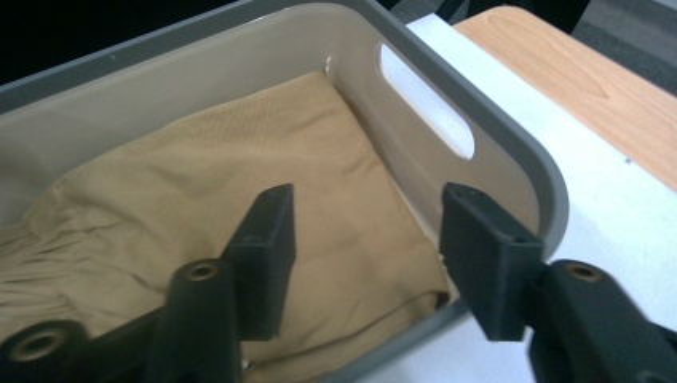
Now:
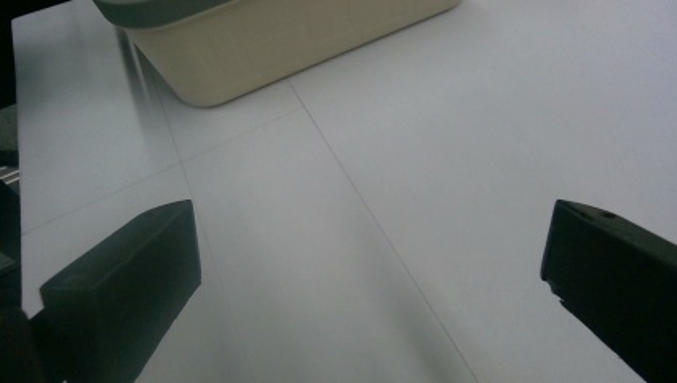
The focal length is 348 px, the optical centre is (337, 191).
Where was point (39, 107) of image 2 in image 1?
out of view
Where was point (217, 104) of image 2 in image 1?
out of view
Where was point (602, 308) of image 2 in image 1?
on the gripper
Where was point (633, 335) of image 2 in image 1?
on the gripper
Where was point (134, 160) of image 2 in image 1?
out of view
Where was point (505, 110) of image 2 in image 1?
out of view
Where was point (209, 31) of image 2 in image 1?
out of view
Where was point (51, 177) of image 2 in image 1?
out of view
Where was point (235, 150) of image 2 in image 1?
out of view
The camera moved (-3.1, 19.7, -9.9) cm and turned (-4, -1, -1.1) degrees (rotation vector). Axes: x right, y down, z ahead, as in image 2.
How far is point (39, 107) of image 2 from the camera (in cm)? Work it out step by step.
In image 1: out of view, so can't triangulate
Depth: about 27.1 cm
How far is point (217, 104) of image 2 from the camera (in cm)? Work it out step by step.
In image 1: out of view, so can't triangulate
Depth: about 24.9 cm
